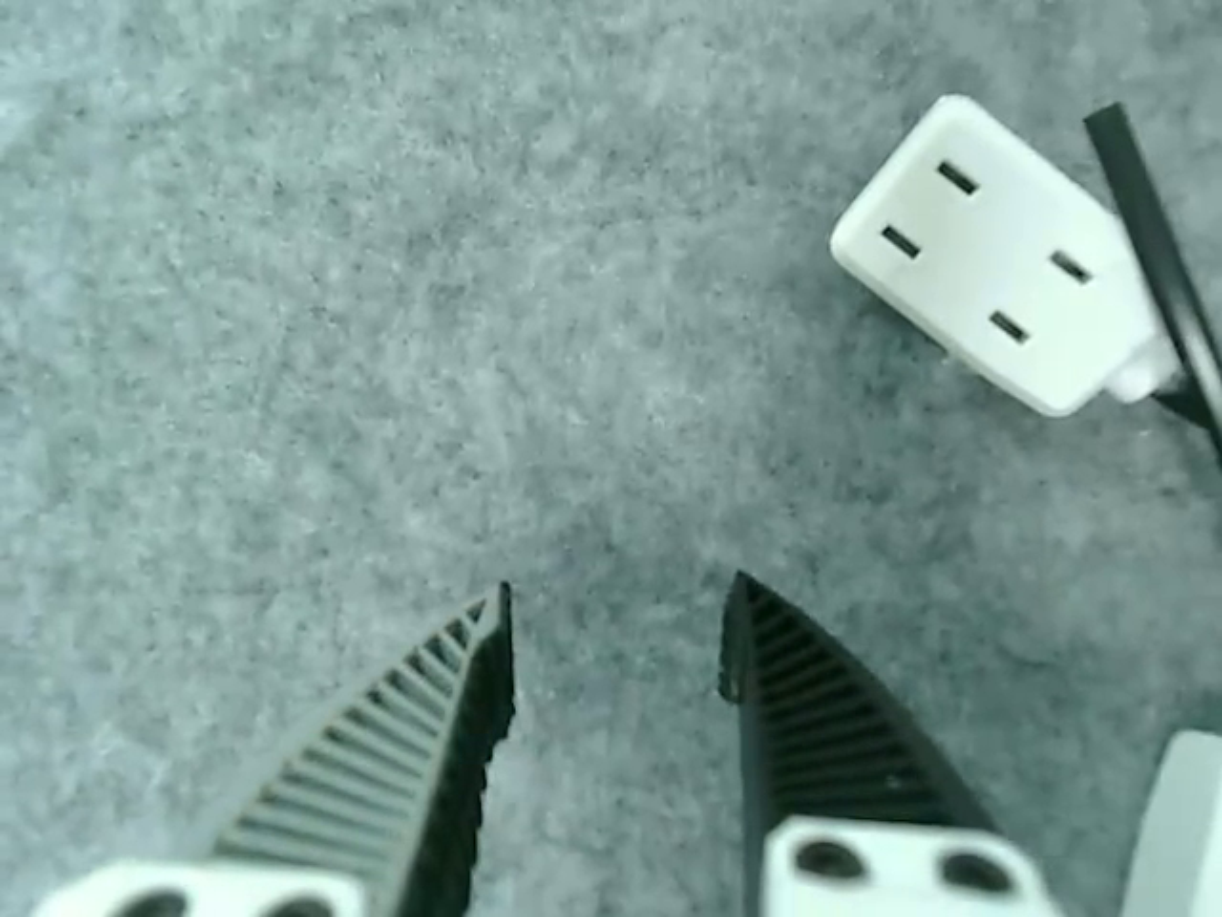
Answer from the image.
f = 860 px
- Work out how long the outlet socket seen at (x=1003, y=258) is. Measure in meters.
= 0.058
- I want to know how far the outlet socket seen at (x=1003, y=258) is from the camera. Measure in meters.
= 0.132
